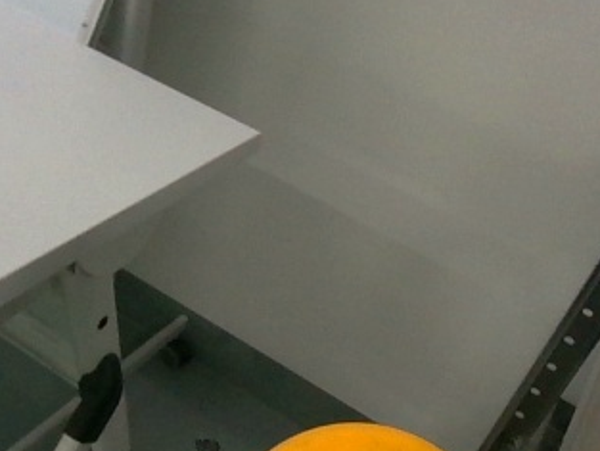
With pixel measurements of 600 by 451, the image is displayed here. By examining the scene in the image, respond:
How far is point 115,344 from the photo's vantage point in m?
0.878

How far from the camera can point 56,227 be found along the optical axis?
612 millimetres

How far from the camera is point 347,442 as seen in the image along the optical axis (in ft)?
0.285

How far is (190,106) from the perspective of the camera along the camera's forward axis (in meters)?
0.835

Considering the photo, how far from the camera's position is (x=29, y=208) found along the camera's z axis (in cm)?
62.5

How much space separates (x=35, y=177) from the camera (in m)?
0.661

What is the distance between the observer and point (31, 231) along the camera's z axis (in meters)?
0.599
